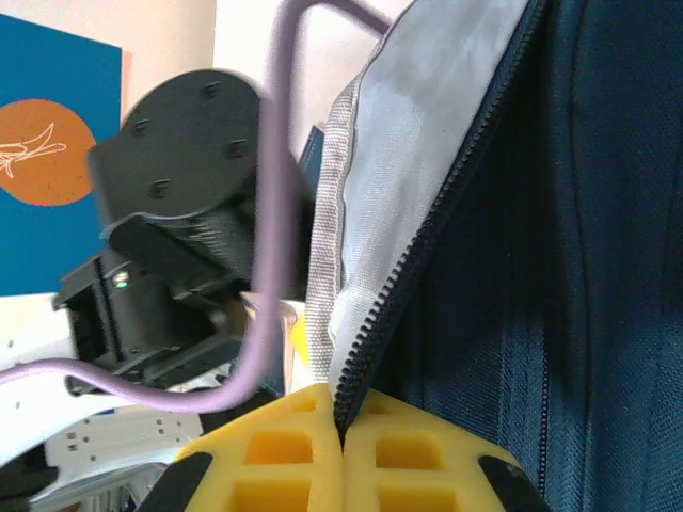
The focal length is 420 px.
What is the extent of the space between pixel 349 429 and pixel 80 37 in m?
0.797

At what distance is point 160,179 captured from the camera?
0.133m

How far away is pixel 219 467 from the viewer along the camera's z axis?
0.060 meters

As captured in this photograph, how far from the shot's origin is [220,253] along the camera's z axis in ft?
0.500

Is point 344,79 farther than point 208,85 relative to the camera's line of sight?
Yes

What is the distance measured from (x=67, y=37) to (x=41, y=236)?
31.0cm

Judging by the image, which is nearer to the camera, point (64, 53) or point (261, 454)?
point (261, 454)

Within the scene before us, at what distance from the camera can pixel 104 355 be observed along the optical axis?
20.1 cm

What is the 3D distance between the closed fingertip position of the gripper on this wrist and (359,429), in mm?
23

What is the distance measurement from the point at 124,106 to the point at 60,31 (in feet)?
0.424

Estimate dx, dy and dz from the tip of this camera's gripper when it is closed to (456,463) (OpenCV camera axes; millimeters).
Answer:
(16, -3, -32)

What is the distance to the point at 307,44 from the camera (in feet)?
1.793

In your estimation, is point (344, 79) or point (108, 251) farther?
point (344, 79)

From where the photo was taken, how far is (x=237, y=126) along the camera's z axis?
13.5cm

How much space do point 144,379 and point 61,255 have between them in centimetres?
60.2

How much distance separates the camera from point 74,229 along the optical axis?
689 millimetres

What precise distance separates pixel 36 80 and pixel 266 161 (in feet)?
2.274

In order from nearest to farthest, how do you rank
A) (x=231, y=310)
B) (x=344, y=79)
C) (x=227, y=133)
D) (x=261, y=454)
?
1. (x=261, y=454)
2. (x=227, y=133)
3. (x=231, y=310)
4. (x=344, y=79)

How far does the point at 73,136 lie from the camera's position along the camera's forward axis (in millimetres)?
665

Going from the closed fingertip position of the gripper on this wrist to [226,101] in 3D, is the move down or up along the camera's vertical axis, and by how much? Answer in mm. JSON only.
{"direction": "up", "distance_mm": 85}

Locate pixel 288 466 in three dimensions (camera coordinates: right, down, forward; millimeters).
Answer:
(-7, 31, 61)

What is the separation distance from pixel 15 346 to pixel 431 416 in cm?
23.5

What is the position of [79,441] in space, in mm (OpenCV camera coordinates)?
(-232, 166, 371)

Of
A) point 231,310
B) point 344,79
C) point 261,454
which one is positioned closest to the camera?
point 261,454

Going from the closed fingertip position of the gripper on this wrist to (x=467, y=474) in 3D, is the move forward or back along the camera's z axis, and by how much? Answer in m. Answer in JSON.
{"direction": "back", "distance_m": 0.035}

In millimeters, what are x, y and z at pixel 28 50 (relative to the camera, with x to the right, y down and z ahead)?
(-456, -301, 609)

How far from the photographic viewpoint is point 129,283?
203 mm
